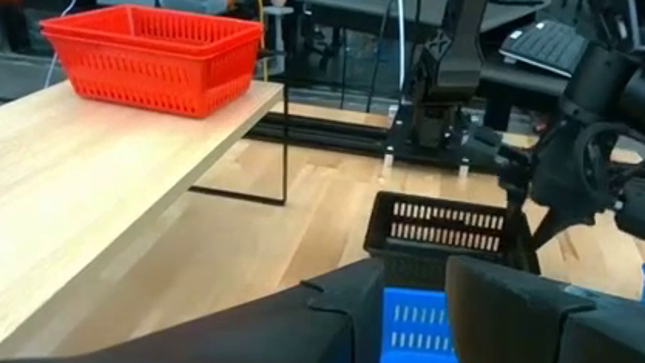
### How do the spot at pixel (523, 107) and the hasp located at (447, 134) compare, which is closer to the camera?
Not in frame.

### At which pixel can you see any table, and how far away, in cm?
(99, 172), 35.3 centimeters

